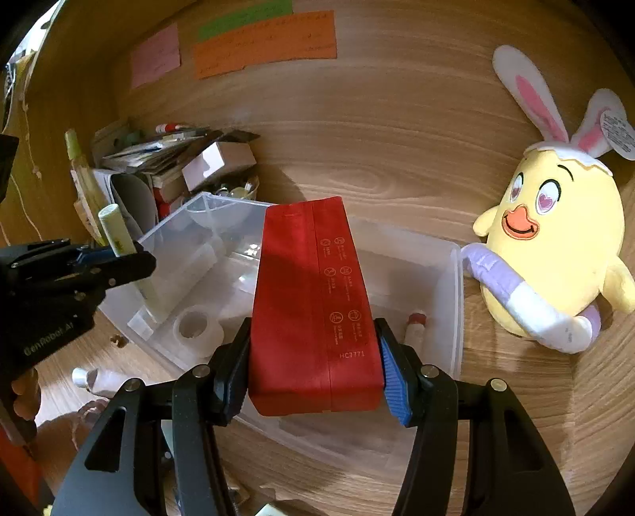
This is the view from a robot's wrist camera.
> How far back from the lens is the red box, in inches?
3.7
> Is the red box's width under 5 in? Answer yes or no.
Yes
